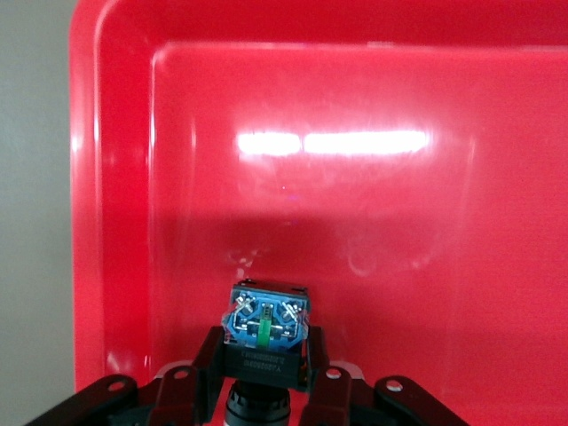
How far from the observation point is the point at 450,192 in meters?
0.174

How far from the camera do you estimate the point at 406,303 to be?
179 millimetres

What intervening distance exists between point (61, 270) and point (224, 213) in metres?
0.097

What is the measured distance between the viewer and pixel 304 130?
0.174 m

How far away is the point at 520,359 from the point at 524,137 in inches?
4.56

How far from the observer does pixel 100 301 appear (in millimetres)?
156

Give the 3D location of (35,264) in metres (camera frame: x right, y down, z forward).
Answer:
(-0.138, 0.026, 0.188)

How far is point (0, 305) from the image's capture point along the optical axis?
19.0cm

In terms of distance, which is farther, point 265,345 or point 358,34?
point 358,34

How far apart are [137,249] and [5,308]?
8.9 centimetres

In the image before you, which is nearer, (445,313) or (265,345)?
(265,345)

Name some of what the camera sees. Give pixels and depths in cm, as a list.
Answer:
- red tray [444, 223]: 17.6 cm
- dark-bodied button [267, 322]: 14.1 cm

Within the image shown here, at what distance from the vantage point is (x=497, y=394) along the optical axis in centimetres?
18.2

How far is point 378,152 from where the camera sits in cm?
17.4

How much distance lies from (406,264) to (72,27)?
0.621 feet

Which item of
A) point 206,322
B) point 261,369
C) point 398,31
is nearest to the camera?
point 261,369

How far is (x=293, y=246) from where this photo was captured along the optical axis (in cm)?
17.9

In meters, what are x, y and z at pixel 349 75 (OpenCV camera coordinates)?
(0.031, -0.071, 0.172)
